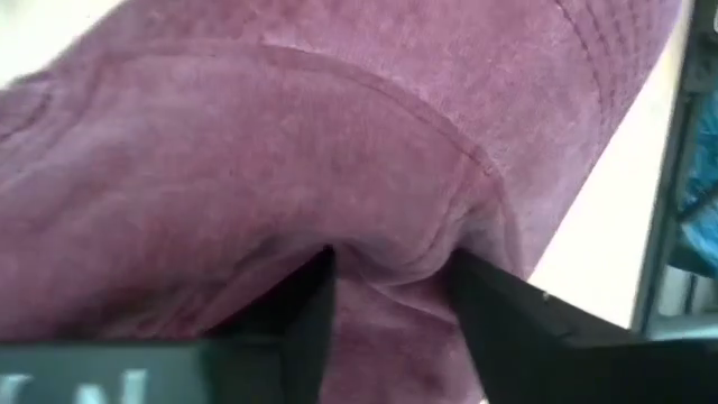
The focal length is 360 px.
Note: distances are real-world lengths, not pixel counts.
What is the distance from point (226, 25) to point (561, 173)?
111mm

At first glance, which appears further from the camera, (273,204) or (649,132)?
(649,132)

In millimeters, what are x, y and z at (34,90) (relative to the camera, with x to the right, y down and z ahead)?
(-70, -25, 77)

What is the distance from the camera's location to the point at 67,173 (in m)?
0.077

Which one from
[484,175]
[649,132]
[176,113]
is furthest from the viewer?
[649,132]

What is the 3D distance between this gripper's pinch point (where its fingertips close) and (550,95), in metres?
0.071

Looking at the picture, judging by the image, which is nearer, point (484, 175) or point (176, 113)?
point (176, 113)

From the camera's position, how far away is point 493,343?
0.080 metres

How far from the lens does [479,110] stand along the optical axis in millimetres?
102

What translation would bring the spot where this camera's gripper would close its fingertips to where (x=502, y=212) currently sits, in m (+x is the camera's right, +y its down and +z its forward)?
(0.033, -0.017, 0.001)

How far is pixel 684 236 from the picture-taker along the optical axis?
190 millimetres

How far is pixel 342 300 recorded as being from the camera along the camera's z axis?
10.7cm

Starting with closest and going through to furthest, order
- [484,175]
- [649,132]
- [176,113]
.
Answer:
[176,113], [484,175], [649,132]

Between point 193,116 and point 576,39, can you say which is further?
point 576,39

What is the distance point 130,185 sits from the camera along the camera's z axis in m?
0.080

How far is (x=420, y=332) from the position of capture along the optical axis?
111 mm

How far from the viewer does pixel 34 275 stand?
0.074 metres

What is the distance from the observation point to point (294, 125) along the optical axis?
0.286ft

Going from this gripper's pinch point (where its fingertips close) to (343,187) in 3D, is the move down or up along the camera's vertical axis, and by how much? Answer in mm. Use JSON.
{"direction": "up", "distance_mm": 24}

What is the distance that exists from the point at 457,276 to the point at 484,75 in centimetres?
5.6

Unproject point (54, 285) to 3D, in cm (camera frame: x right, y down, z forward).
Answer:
(-6.5, 1.7, 7.6)

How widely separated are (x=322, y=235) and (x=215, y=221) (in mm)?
26

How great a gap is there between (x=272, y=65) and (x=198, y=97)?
18 mm

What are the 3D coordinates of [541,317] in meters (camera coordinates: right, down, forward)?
(0.033, 0.020, 0.066)

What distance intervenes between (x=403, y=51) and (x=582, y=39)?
0.201 feet

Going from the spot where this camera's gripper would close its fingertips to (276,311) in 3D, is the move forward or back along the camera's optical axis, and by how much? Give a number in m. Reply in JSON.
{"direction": "back", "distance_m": 0.042}

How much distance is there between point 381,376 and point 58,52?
0.122 metres
